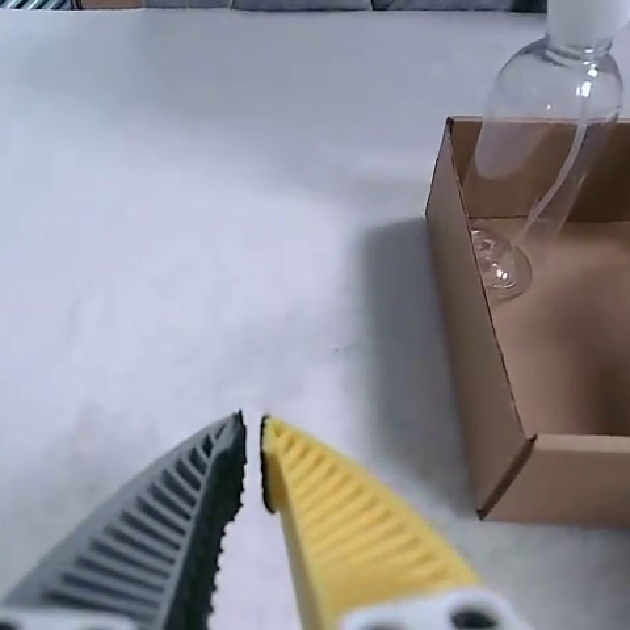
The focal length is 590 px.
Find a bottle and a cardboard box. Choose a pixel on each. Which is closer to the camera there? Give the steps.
Bottle: at (561, 85), depth ~ 19.4 cm
Cardboard box: at (580, 373), depth ~ 23.3 cm
Depths: 19.4 < 23.3
Closer to the camera: bottle
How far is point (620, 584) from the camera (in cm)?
18.5
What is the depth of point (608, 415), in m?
0.222
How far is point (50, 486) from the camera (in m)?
0.207
